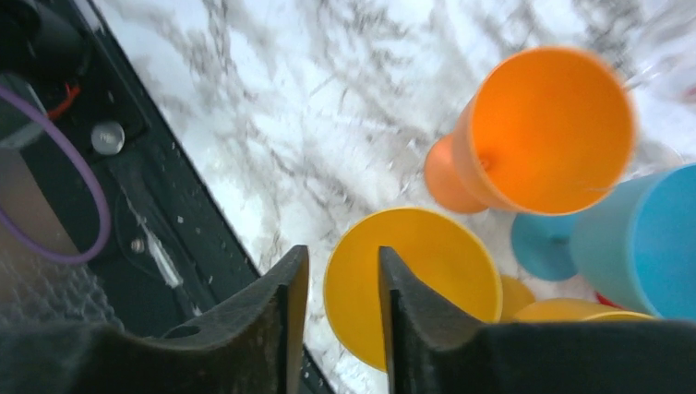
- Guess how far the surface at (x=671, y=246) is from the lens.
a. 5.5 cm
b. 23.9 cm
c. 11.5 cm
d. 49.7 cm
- b
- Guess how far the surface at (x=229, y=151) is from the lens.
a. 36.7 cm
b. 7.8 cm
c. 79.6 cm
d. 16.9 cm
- a
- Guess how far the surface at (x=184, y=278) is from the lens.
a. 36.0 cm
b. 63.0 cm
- a
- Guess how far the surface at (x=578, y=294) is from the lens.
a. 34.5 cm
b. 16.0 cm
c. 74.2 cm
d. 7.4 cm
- a
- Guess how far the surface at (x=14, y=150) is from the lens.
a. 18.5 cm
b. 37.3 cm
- b
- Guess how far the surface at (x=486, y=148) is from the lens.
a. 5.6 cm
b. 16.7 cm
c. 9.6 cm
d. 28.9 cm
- d
